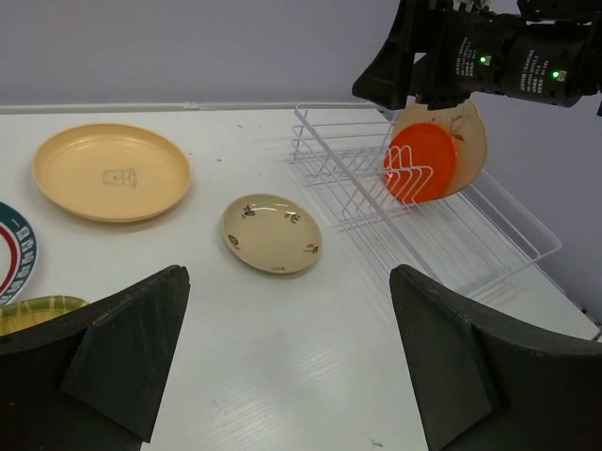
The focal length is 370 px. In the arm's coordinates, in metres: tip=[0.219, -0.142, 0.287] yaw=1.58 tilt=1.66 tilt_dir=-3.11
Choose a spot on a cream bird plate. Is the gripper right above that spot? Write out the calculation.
Cream bird plate: pixel (268, 230)
Spot straight below the gripper: (203, 449)
Error right in the image ≈ 0.043 m
Error up in the image ≈ 0.293 m
Image right, in the arm's axes = (cos(yaw), sin(yaw)) = (cos(1.58), sin(1.58)) = (-0.009, 1.000)
Image up, in the arm's axes = (-sin(yaw), cos(yaw)) = (-1.000, -0.009)
Move = error right * image right + error up * image up = 0.043 * (-0.009, 1.000) + 0.293 * (-1.000, -0.009) = (-0.293, 0.040) m
Goal = tip + move = (0.219, -0.142) + (-0.293, 0.040) = (-0.074, -0.102) m
Distance to move = sqrt((-0.293)^2 + 0.040^2) = 0.296 m
Lined up (within 0.02 m)? 0.296 >= 0.02, so no
